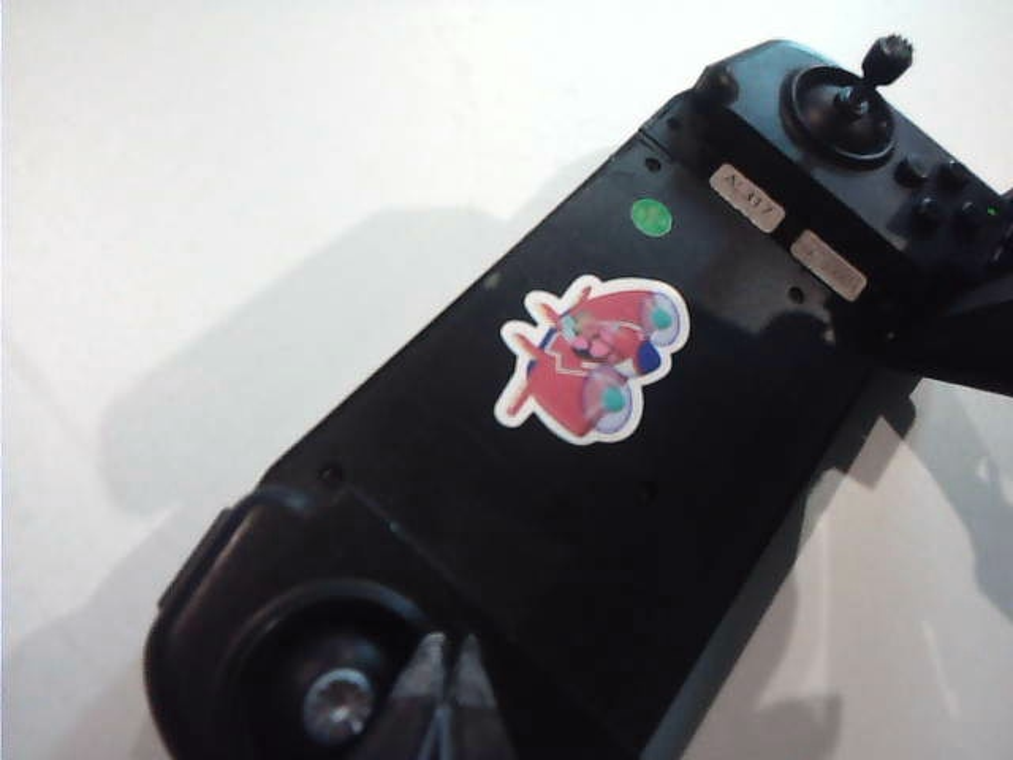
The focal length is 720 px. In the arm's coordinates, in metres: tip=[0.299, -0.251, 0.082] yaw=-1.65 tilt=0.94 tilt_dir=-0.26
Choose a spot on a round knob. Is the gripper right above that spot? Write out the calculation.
Round knob: at (888, 59)
Where the gripper would land: (401, 676)
Error right in the image ≈ 0.093 m
Error up in the image ≈ 0.134 m
Image right, in the arm's axes = (cos(yaw), sin(yaw)) = (cos(-1.65), sin(-1.65)) = (-0.079, -0.997)
Image up, in the arm's axes = (-sin(yaw), cos(yaw)) = (0.997, -0.079)
Move = error right * image right + error up * image up = 0.093 * (-0.079, -0.997) + 0.134 * (0.997, -0.079) = (0.126, -0.103) m
New position = tip + move = (0.299, -0.251) + (0.126, -0.103) = (0.425, -0.354) m
Length of the move = sqrt(0.126^2 + (-0.103)^2) = 0.163 m
Lined up (within 0.02 m)? 0.163 >= 0.02, so no
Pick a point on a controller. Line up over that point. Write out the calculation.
Controller: at (500, 561)
Where the gripper would land: (401, 676)
Error right in the image ≈ 0.012 m
Error up in the image ≈ 0.018 m
Image right, in the arm's axes = (cos(yaw), sin(yaw)) = (cos(-1.65), sin(-1.65)) = (-0.079, -0.997)
Image up, in the arm's axes = (-sin(yaw), cos(yaw)) = (0.997, -0.079)
Move = error right * image right + error up * image up = 0.012 * (-0.079, -0.997) + 0.018 * (0.997, -0.079) = (0.017, -0.013) m
New position = tip + move = (0.299, -0.251) + (0.017, -0.013) = (0.316, -0.264) m
Length of the move = sqrt(0.017^2 + (-0.013)^2) = 0.021 m
Already lined up (within 0.02 m)? 0.021 >= 0.02, so no
